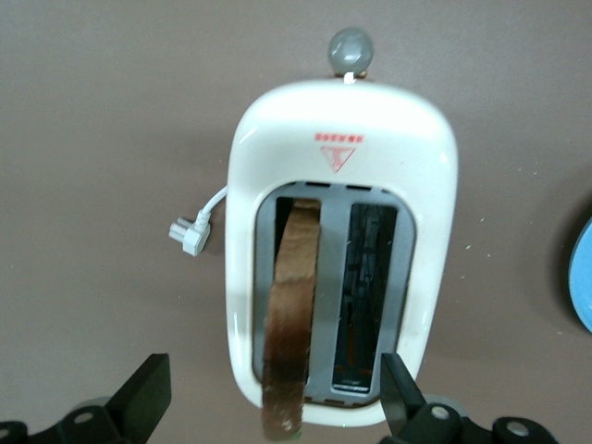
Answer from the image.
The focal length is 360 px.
tool tip to the blue plate at 578,293 along axis (centimetres): 17
the blue plate at 578,293 left/right of gripper: right
